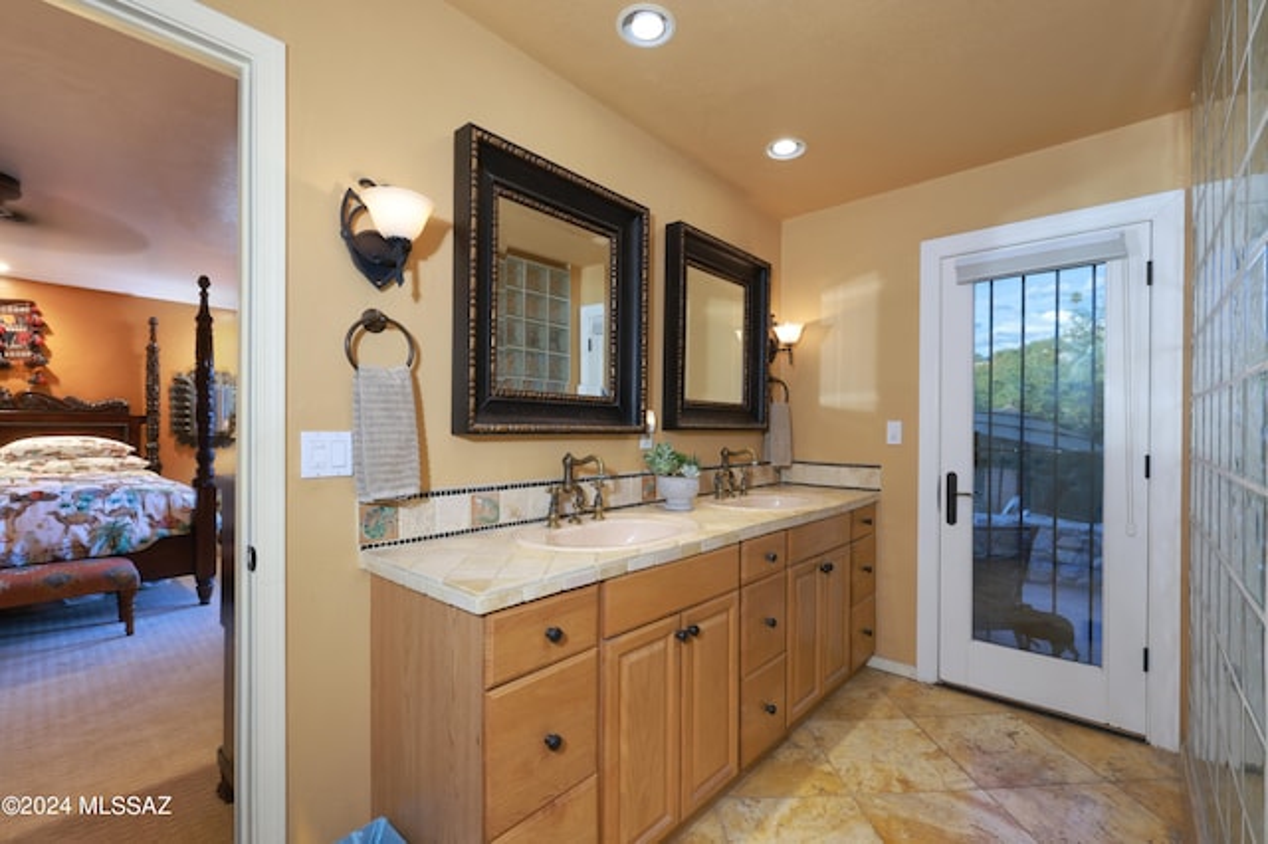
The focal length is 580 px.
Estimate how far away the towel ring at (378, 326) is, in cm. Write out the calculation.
Endpoints: (343, 345), (418, 345)
Physical size ≈ 19.7 cm
Apparent size = 418 − 343 = 75 px
Distance = focal length × physical size ÷ apparent size = 580 × 19.7 ÷ 75 = 152.3 cm
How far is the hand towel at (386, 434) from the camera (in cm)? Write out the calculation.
Endpoints: (381, 367), (388, 500)
Physical size ≈ 34.8 cm
Apparent size = √((388 − 381)² + (500 − 367)²) = 133 px
Distance = focal length × physical size ÷ apparent size = 580 × 34.8 ÷ 133 = 151.8 cm
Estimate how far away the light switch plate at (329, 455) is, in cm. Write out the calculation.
Endpoints: (300, 454), (352, 454)
Physical size ≈ 13.2 cm
Apparent size = 352 − 300 = 52 px
Distance = focal length × physical size ÷ apparent size = 580 × 13.2 ÷ 52 = 147.2 cm
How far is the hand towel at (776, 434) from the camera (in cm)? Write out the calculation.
Endpoints: (777, 400), (779, 468)
Physical size ≈ 36.7 cm
Apparent size = √((779 − 777)² + (468 − 400)²) = 68 px
Distance = focal length × physical size ÷ apparent size = 580 × 36.7 ÷ 68 = 313.0 cm
